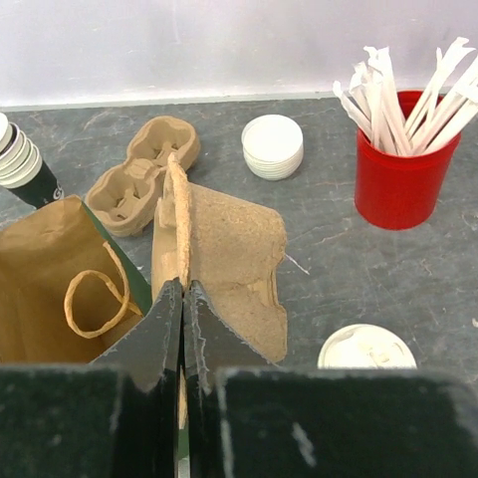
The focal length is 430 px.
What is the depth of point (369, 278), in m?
0.565
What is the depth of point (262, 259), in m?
0.170
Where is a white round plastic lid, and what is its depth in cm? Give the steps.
Position in the image: (361, 348)
Edges: (324, 346), (406, 346)
Apparent size = 406 − 324 = 82 px
Physical size ≈ 7.6 cm
Depth = focal length × physical size / apparent size = 430 × 7.6 / 82 = 39.9 cm
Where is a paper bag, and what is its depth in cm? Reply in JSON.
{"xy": [51, 248], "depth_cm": 45.3}
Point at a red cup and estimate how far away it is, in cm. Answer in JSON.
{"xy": [396, 179], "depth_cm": 50.3}
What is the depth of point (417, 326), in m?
0.520
